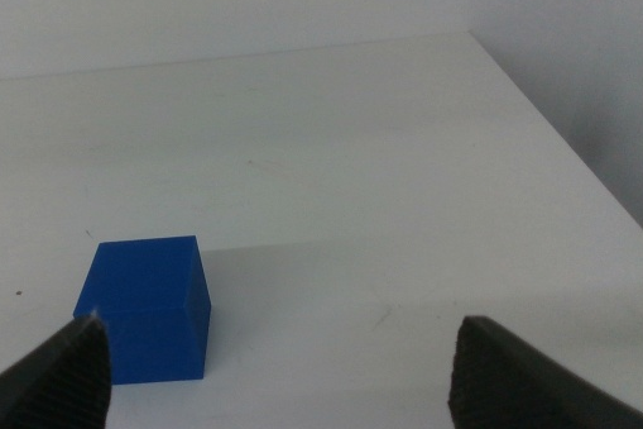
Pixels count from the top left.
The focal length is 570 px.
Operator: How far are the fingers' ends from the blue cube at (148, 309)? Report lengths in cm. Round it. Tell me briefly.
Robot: Something like 14 cm.
